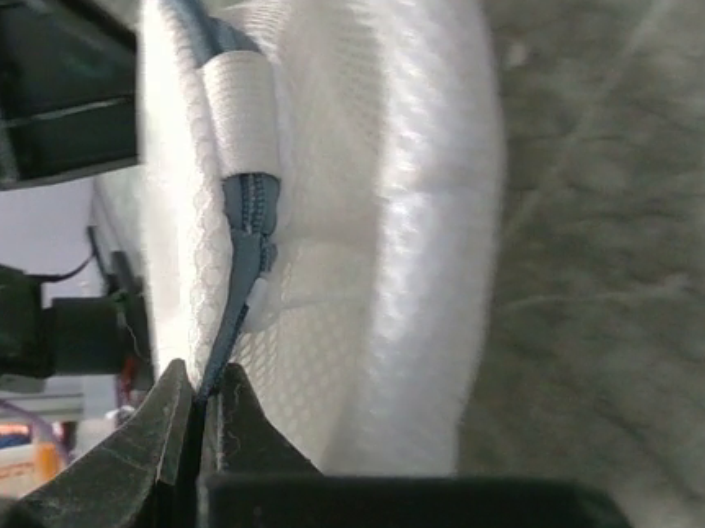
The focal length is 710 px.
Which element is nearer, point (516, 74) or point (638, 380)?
point (638, 380)

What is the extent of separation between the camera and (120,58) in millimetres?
239

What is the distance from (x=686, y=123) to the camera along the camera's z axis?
0.442ft

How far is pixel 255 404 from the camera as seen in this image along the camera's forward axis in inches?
4.44

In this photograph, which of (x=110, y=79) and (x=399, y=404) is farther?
(x=110, y=79)

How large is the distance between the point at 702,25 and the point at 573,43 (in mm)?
29

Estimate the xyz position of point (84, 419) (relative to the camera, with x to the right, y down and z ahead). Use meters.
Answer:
(-0.336, 0.195, 0.844)

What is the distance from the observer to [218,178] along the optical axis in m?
0.119

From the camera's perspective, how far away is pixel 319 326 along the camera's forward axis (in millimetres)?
162

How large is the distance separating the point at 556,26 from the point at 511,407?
8.5 centimetres

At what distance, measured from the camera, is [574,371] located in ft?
0.508

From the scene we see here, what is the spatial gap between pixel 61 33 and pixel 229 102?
139mm

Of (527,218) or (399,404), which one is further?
(527,218)

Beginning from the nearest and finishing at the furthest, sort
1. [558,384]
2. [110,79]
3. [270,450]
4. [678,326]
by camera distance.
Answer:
[270,450] → [678,326] → [558,384] → [110,79]

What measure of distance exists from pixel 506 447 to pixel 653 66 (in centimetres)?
8.7

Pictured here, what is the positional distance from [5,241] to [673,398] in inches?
30.27

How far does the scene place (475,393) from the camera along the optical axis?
18.2cm

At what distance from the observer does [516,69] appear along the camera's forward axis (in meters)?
0.173

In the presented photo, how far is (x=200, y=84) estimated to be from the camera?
12.4cm

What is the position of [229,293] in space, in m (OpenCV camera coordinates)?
(-0.021, 0.005, 0.118)

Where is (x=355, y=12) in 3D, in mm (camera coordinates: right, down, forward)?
(0, -52, 150)

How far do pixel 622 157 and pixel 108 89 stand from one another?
0.171 meters

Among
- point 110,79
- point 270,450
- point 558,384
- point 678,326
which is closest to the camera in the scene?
point 270,450
